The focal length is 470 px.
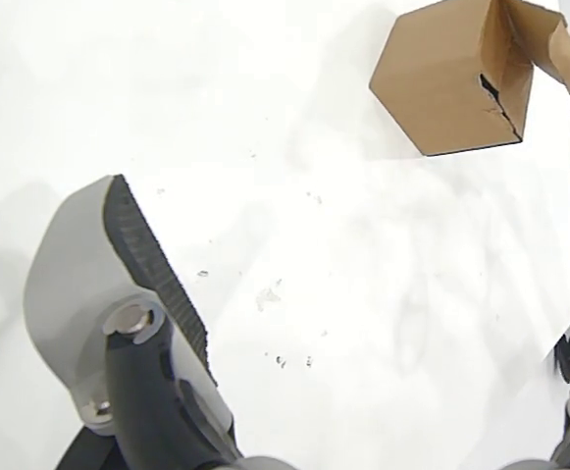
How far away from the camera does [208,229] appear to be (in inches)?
9.07

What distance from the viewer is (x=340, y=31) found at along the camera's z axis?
29.5 cm

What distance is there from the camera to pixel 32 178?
0.185 metres

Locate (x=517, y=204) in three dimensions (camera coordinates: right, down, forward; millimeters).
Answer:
(254, -32, 480)

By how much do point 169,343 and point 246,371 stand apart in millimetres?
167

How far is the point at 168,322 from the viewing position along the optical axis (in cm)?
8.6

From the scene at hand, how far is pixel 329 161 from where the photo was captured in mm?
285

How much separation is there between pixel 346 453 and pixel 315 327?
0.083m

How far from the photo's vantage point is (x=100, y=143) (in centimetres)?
19.9

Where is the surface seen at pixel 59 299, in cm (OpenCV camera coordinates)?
(-3.8, 1.1, 9.0)

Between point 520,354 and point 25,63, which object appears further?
point 520,354

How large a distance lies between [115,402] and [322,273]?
20.8 centimetres

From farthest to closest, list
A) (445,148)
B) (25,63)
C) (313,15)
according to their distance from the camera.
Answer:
(445,148) → (313,15) → (25,63)

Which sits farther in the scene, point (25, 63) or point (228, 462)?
point (25, 63)

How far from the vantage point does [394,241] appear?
0.327m

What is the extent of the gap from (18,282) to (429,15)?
280 millimetres

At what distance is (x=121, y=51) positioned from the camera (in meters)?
0.204
